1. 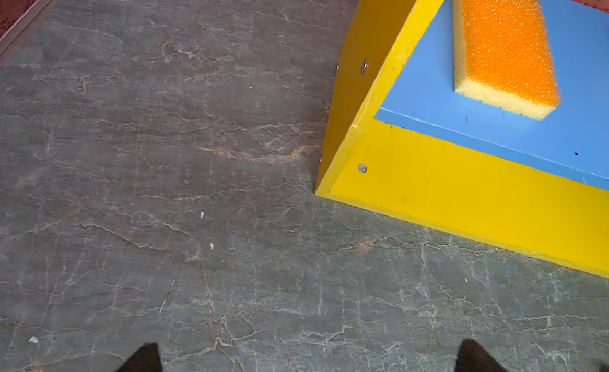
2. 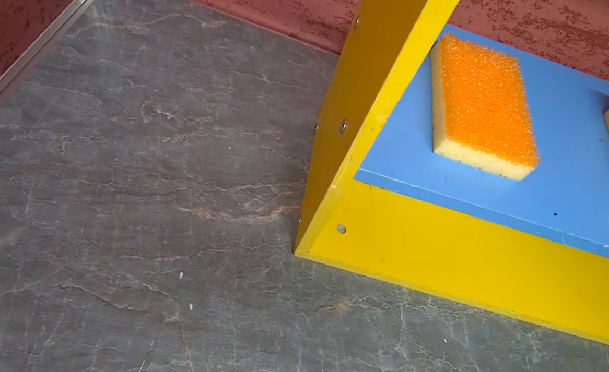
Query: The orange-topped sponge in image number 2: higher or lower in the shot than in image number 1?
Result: Lower.
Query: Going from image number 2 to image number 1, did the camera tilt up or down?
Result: Down.
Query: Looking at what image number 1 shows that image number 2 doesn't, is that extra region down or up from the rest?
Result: Down.
